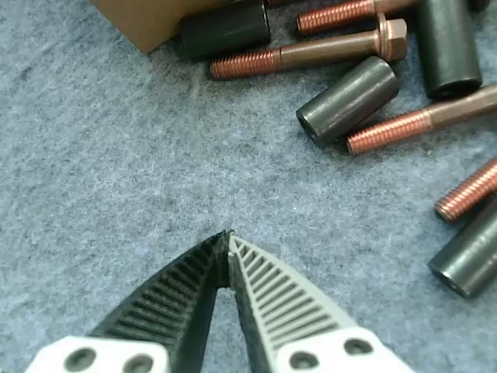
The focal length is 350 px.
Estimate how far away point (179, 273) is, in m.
0.105
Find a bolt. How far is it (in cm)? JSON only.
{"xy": [311, 54], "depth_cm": 13.4}
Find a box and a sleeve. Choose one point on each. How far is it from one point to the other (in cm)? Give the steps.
Box: pixel (140, 19), depth ≈ 13.7 cm
Sleeve: pixel (349, 101), depth ≈ 12.3 cm
Offset in the image plane ≈ 8.5 cm
Depth offset = 13.7 - 12.3 = 1.4 cm
Distance = √(offset in the image plane² + depth offset²) = √(8.5² + 1.4²) = 8.6 cm
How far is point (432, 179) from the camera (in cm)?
12.9
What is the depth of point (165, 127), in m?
0.152
